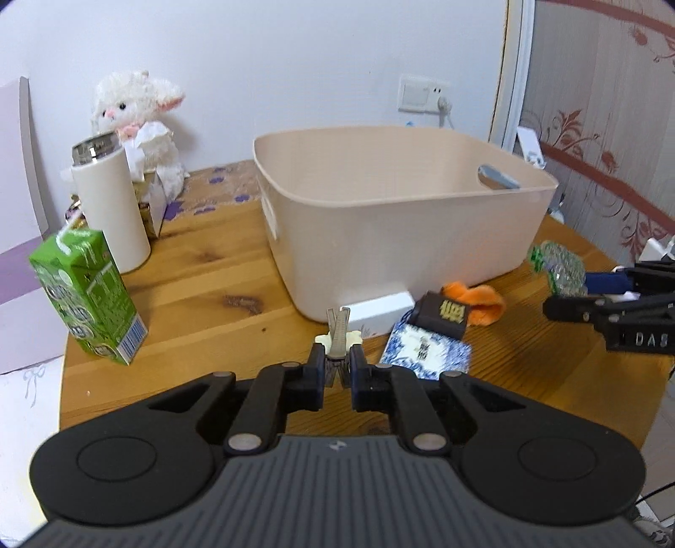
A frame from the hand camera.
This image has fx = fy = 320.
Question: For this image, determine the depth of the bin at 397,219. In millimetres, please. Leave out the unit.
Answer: 201

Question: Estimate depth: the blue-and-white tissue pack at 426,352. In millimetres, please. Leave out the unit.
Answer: 221

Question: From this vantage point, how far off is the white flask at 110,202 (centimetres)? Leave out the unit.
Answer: 25.7

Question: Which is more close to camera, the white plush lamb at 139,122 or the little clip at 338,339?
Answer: little clip

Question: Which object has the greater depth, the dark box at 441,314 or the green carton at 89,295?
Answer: dark box

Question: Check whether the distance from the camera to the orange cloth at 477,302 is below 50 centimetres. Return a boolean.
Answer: True

